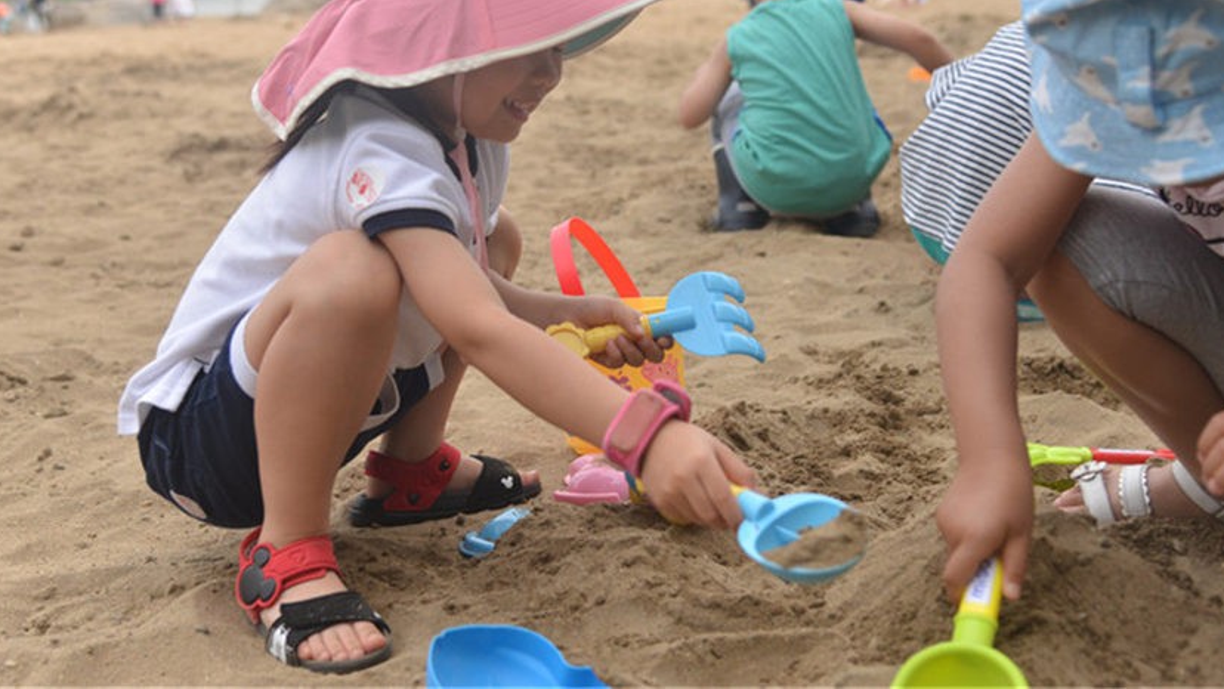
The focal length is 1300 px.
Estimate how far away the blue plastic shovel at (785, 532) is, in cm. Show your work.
Edges: (736, 536), (863, 536)
True size ≈ 13.5 cm
Size in the image = 863 − 736 = 127 px
Distance from the camera = focal length × true size ÷ size in the image = 1300 × 13.5 ÷ 127 = 138.2 cm
